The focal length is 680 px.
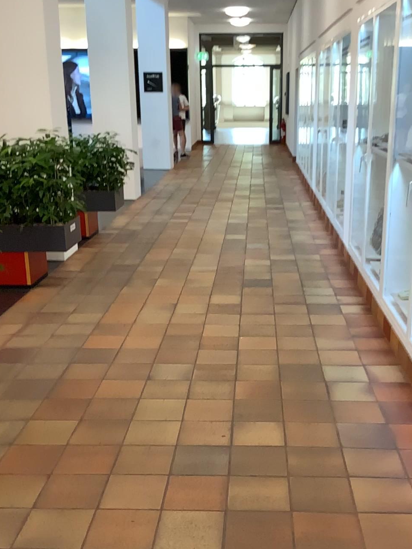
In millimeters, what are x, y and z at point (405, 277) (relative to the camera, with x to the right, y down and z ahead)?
(1366, 19, 4609)

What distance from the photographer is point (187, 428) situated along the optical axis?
10.8 feet

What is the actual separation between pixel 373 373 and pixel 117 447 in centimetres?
157

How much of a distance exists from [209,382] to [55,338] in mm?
1228

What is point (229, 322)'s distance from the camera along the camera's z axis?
470cm

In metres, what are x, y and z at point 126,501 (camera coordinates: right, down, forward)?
(-0.31, 0.90, 2.70)

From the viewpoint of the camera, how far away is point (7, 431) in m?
3.29

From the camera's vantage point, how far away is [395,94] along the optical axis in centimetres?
451

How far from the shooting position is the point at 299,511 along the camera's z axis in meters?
2.61

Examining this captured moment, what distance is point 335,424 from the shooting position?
3.29 metres

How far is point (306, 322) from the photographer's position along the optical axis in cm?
467

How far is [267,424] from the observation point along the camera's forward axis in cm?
331

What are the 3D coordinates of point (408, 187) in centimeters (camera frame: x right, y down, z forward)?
(135, -58, 451)

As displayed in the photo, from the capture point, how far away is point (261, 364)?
404 cm
